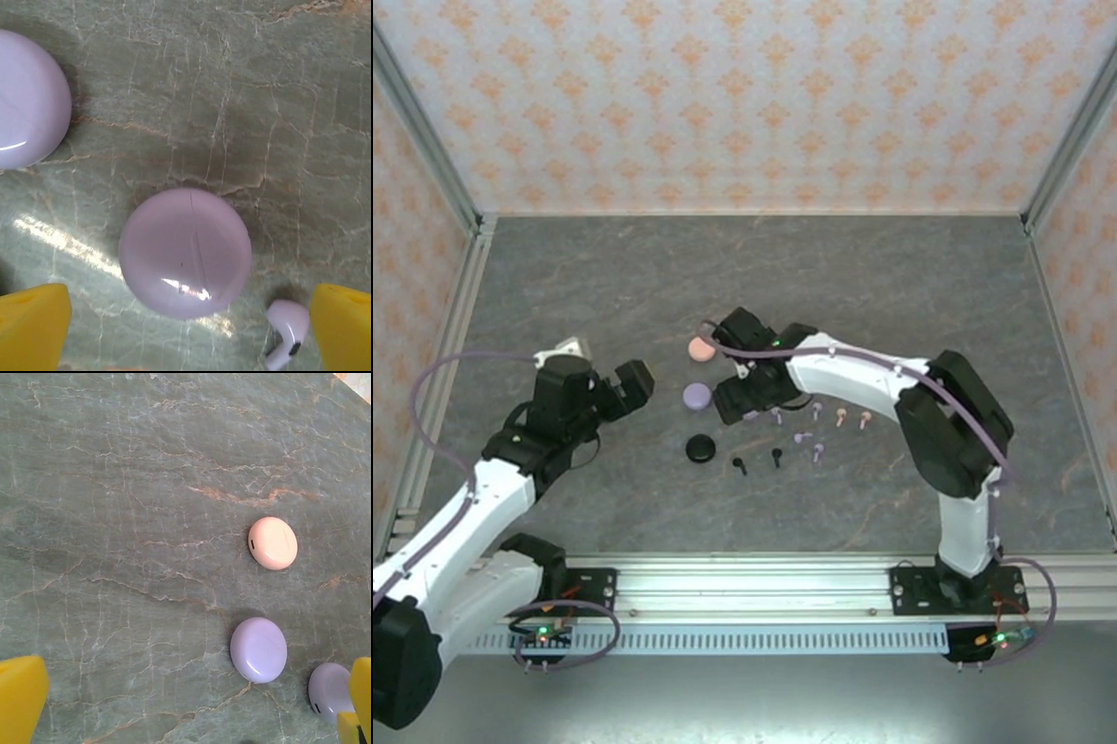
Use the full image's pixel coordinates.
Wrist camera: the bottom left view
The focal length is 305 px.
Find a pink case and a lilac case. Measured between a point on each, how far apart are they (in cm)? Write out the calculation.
Pink case: pixel (272, 544), depth ~ 26.6 cm
Lilac case: pixel (259, 649), depth ~ 22.8 cm
Gap in the image plane ~ 8.4 cm
Depth gap = 26.6 - 22.8 = 3.8 cm
Total distance = sqrt(gap in the image plane**2 + depth gap**2) = sqrt(8.4**2 + 3.8**2) = 9.2 cm
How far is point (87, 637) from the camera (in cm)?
19.2
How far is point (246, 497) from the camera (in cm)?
29.5
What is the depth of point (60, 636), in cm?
18.5
